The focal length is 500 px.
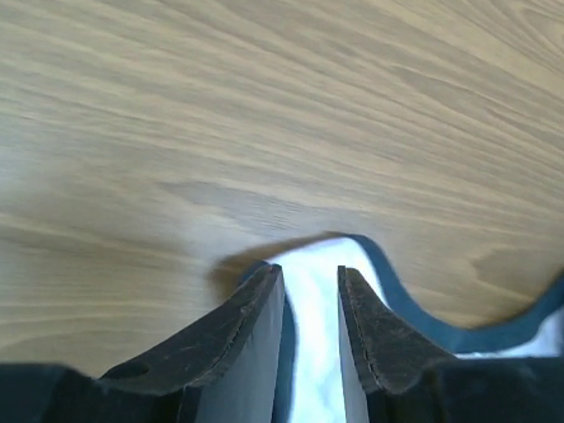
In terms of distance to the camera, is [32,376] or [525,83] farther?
[525,83]

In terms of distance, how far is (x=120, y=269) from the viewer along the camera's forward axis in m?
0.212

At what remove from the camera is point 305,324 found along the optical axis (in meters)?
0.226

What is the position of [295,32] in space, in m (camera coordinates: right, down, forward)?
(0.007, -0.088, 0.246)

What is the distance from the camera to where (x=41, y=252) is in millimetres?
200

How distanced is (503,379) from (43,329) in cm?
20.2

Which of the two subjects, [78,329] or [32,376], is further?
[78,329]

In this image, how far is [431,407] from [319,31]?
0.236 meters

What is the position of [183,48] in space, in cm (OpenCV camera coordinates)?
(-4.3, -7.1, 22.4)

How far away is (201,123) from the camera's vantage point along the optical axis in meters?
0.227

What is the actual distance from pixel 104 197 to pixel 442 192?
18.2cm

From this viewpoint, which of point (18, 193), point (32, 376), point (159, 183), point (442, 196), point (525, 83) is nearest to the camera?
point (32, 376)

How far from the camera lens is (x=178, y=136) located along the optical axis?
0.223 metres

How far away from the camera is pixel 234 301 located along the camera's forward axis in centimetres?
11.4

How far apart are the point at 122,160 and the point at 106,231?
3.0 cm

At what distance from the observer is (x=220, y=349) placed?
0.091 meters

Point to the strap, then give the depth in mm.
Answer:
(319,418), 236 mm

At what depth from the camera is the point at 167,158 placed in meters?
0.220
